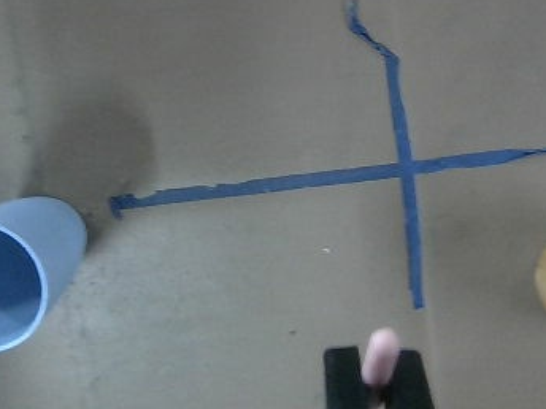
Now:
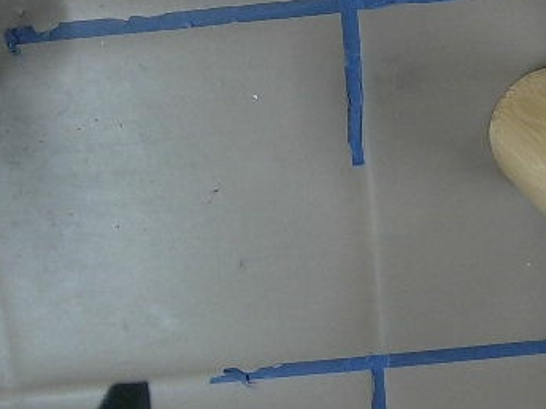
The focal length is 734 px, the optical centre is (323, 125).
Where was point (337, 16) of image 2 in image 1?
[397, 180]
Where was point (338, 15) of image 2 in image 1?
[398, 179]
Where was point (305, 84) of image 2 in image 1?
[370, 239]
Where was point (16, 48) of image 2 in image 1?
[119, 212]
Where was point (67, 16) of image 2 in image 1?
[163, 185]
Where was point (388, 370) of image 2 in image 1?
out of view
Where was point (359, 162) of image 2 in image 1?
[419, 306]
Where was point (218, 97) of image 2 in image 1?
[293, 251]
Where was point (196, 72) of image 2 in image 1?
[274, 230]
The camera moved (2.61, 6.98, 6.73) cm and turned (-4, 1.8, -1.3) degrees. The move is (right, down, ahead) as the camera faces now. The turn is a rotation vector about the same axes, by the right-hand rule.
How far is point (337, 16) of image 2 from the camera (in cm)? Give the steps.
Same point in image 1: (397, 180)
Lens distortion: small
Without the rotation = (397, 180) rotated by (4, -1.8, 1.3) degrees = (373, 130)
Disparity in y = 130 − 16 = 114 px
Pixels from centre = 130 − 125 = 5 px
Depth = (focal length × move down − pixels from centre × move ahead) / disparity = (734 × 6.98 − 5 × 6.73) / 114 = (5123.32 − 33.65) / 114 = 5089.67 / 114 = 44.6 cm
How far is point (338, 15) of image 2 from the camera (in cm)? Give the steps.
Same point in image 1: (398, 179)
Lens distortion: small
Without the rotation = (398, 179) rotated by (4, -1.8, 1.3) degrees = (374, 129)
Disparity in y = 129 − 15 = 114 px
Pixels from centre = 129 − 125 = 4 px
Depth = (focal length × move down − pixels from centre × move ahead) / disparity = (734 × 6.98 − 4 × 6.73) / 114 = (5123.32 − 26.92) / 114 = 5096.4 / 114 = 44.7 cm
